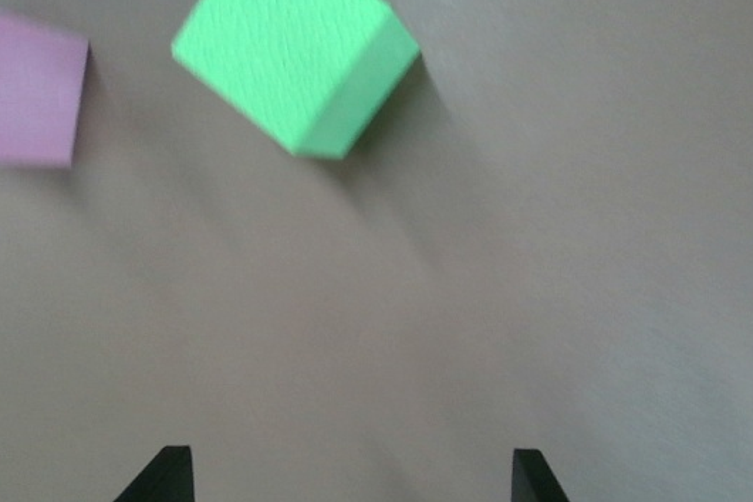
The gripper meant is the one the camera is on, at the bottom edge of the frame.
**Question:** how far is the green block seen at [289, 37] off the gripper line vertically in the hand cam
**Answer:** Up 14.2 cm

**Question:** If we only count the gripper's forward direction, how far is the green block seen at [289, 37] from the fingertips?
**Answer:** 4.1 cm

**Question:** The green block seen at [289, 37], left of the hand or right of it?
**Answer:** Left

**Question:** Straight-line distance, gripper fingertips to the purple block seen at [4, 73]?
**Answer:** 22.6 cm

